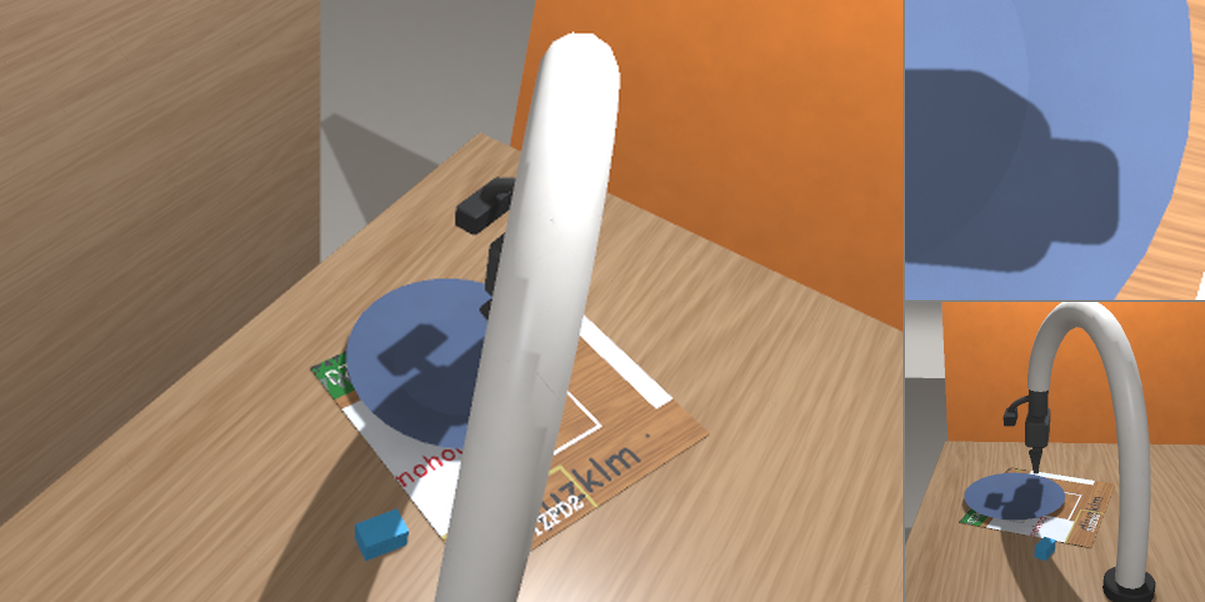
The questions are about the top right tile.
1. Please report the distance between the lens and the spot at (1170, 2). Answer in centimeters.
17.4 centimeters
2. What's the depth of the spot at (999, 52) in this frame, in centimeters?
17.6 centimeters
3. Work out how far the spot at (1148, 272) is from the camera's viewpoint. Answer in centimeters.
20.9 centimeters
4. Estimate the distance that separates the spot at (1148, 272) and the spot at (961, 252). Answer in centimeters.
6.9 centimeters
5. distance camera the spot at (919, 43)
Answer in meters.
0.168 meters
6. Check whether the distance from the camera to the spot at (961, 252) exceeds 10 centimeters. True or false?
true
